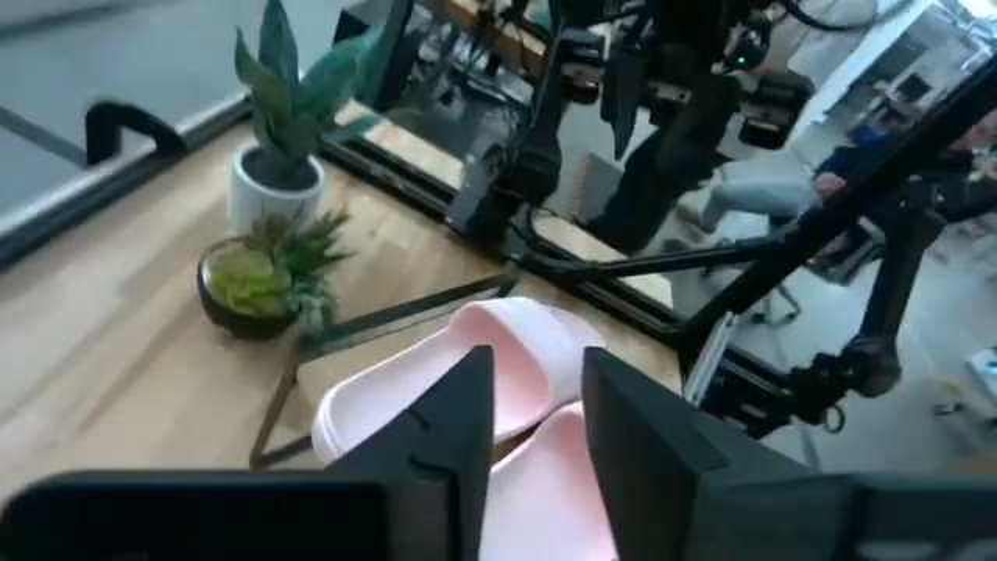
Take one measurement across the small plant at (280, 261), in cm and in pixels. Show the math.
True size ≈ 9.2 cm
Opposite edges: (280, 217), (280, 315)
Apparent size = 315 - 217 = 98 px
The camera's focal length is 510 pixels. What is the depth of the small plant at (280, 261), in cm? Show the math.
Distance from the camera = focal length * true size / apparent size = 510 * 9.2 / 98 = 47.9 cm
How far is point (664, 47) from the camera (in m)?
0.37
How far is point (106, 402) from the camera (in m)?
0.40
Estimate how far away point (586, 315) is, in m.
0.76
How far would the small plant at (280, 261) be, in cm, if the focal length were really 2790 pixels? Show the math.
Distance from the camera = focal length * true size / apparent size = 2790 * 9.2 / 98 = 261.9 cm
